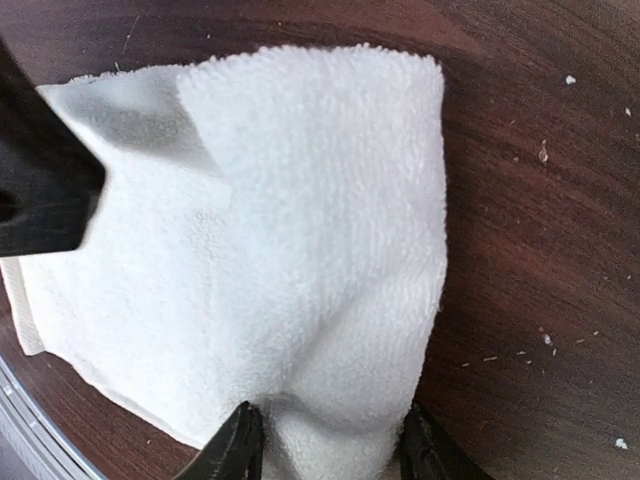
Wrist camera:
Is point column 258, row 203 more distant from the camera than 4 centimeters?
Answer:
Yes
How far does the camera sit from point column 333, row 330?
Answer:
8.1 centimeters
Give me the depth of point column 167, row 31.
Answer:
10.4 centimeters
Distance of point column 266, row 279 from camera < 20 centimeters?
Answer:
Yes
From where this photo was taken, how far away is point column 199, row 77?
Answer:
9.8 centimeters
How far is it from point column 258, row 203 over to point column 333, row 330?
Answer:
3.7 centimeters
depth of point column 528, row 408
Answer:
8.3 centimeters
